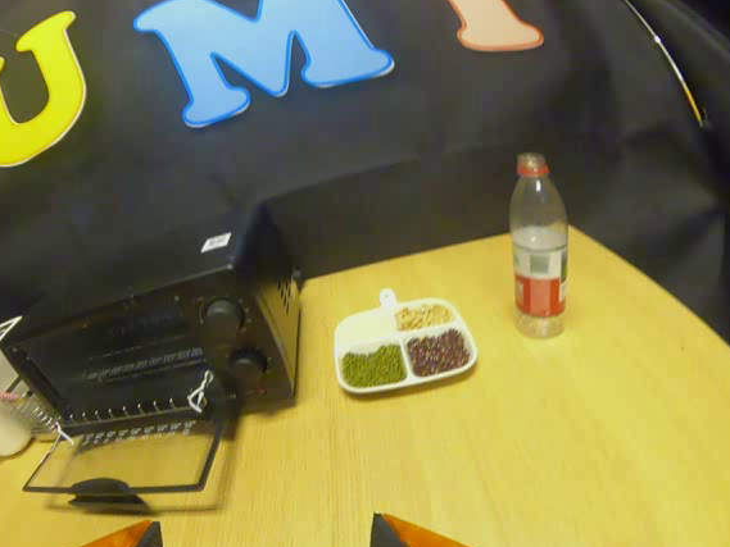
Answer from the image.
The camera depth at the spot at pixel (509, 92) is 58.5 cm.
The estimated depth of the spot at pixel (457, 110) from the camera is 59.3 cm.
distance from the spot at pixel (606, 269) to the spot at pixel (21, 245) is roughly 100.9 cm
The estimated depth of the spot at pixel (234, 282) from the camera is 35.0 cm.
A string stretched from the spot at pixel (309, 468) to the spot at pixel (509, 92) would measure 66.4 cm.
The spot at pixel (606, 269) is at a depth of 55.2 cm.
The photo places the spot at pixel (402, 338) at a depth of 47.2 cm.
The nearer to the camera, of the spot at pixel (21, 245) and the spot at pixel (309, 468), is the spot at pixel (309, 468).
